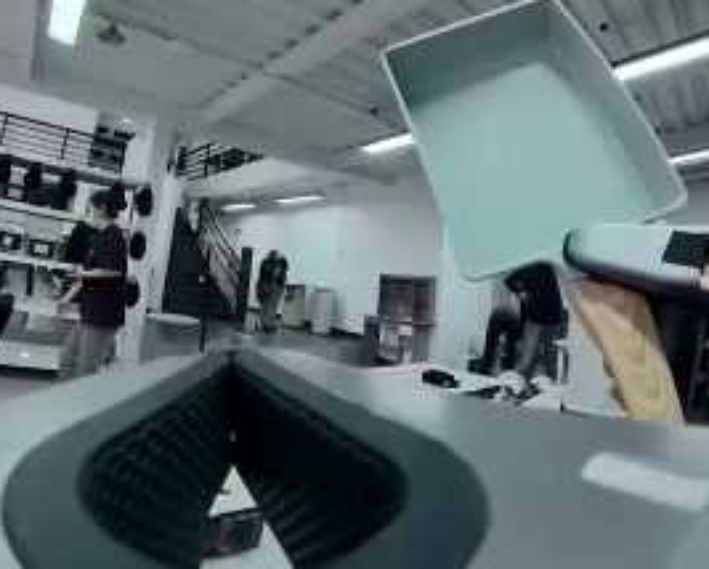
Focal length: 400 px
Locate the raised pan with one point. 529,131
